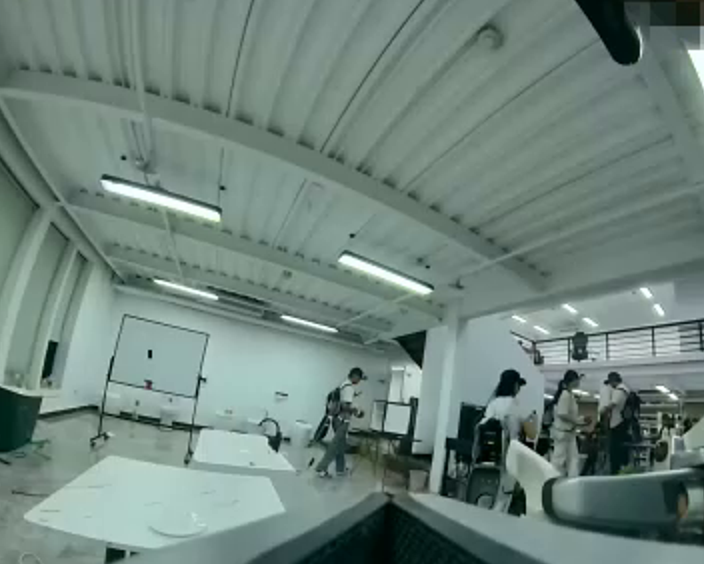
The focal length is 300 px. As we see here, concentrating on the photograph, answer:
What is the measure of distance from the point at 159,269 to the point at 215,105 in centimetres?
379.1

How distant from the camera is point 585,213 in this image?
2202mm

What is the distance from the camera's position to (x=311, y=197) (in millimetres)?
2924

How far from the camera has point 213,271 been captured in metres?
5.218

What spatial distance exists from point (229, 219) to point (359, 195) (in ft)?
6.166

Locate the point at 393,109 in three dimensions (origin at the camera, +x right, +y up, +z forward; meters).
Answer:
(0.241, 1.129, 1.878)

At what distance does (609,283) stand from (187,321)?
6.514 m

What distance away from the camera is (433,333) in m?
4.959

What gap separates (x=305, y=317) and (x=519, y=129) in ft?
15.052

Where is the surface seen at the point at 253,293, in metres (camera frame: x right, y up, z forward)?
(-1.768, -0.166, 5.361)

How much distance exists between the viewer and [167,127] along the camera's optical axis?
6.503ft

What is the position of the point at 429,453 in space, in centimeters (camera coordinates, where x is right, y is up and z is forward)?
(121.2, -272.7, 420.8)

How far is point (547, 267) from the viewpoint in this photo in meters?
3.149

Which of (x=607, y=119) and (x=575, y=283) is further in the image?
(x=575, y=283)

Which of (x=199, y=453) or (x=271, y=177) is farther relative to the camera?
(x=271, y=177)

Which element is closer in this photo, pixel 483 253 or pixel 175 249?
pixel 483 253

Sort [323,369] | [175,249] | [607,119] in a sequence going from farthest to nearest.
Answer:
1. [323,369]
2. [175,249]
3. [607,119]

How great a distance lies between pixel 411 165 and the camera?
230.3 centimetres

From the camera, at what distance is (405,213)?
8.323 feet

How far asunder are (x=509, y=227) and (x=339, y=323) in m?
3.446

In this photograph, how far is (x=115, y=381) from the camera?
3.396m

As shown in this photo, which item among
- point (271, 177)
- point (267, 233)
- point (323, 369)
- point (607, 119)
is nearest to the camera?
point (607, 119)

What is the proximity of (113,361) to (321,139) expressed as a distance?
12.449ft
